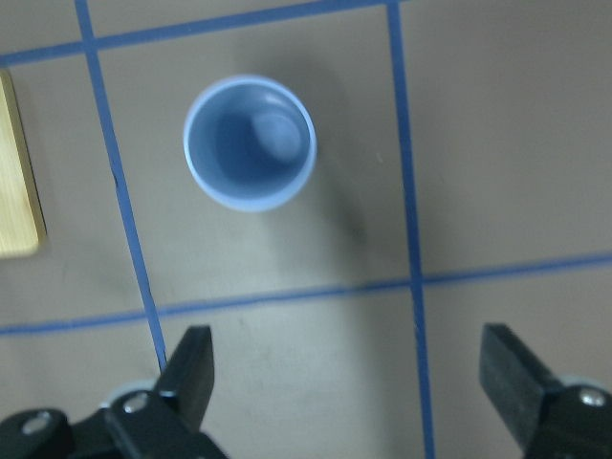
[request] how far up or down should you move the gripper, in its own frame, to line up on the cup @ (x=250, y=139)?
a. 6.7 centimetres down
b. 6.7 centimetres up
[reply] b
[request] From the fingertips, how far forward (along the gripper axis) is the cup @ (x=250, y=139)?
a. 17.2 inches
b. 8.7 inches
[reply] b
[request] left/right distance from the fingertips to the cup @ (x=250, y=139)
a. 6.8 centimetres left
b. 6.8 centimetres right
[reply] a
